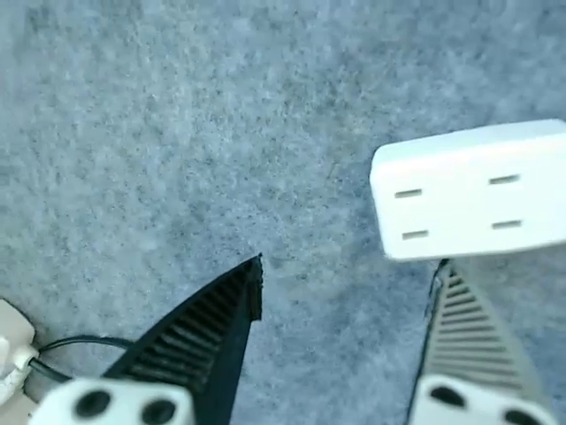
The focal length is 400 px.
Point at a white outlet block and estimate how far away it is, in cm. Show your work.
Location: (478, 190)
Edge pixels: (465, 130), (478, 253)
Span in pixels = sqrt((478 - 465)^2 + (253 - 130)^2) = 124 px
Physical span: about 3.4 cm
Depth = focal length * physical span / span in pixels = 400 * 3.4 / 124 = 11.0 cm
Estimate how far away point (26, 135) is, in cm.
16.8
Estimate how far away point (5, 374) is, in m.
0.208
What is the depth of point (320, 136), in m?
0.129
